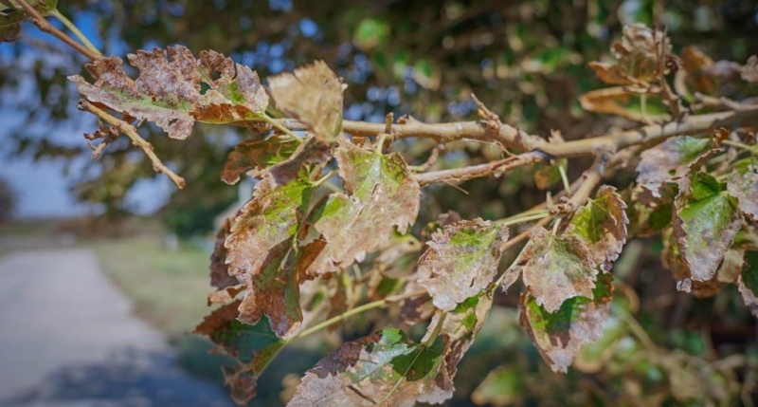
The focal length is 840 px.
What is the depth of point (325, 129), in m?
0.273
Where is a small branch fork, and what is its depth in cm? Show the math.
Pixel: (135, 140)
Opposite edges: (80, 101), (185, 184)
Span in the image = √((185 - 80)² + (184 - 101)²) = 134 px
True span ≈ 5.0 cm
Distance = focal length × true span / span in the image = 840 × 5.0 / 134 = 31.3 cm
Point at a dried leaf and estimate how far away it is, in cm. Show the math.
Pixel: (176, 89)
Opposite edges: (68, 78), (267, 97)
Span in the image = √((267 - 68)² + (97 - 78)²) = 200 px
True span ≈ 7.4 cm
Distance = focal length × true span / span in the image = 840 × 7.4 / 200 = 31.1 cm
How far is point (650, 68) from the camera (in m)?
0.415
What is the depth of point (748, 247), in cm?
35.3
